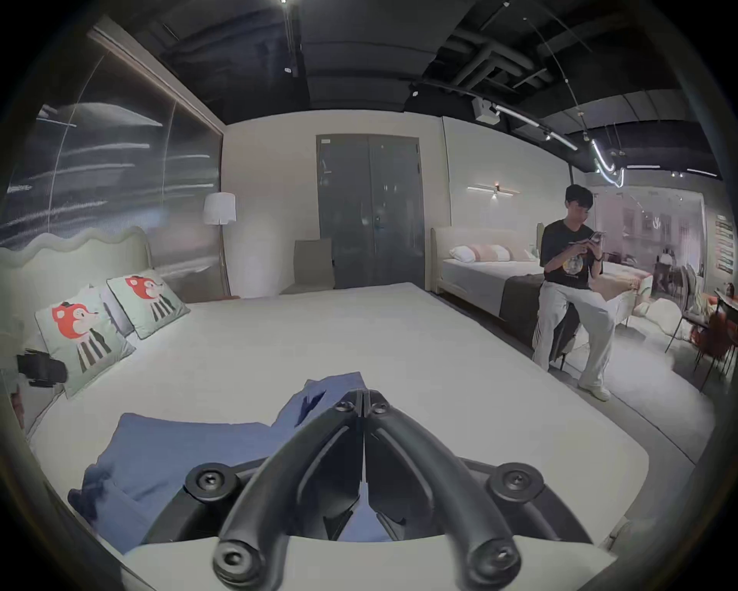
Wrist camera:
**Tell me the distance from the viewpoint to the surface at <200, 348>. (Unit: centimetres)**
About 61.8 centimetres.

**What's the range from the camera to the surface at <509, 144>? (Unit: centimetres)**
About 274.6 centimetres.

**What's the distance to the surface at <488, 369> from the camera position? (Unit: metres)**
About 0.478 metres.

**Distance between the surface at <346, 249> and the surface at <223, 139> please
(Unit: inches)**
About 99.2 inches.

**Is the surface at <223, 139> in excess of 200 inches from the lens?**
No.

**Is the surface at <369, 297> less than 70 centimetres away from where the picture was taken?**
No.

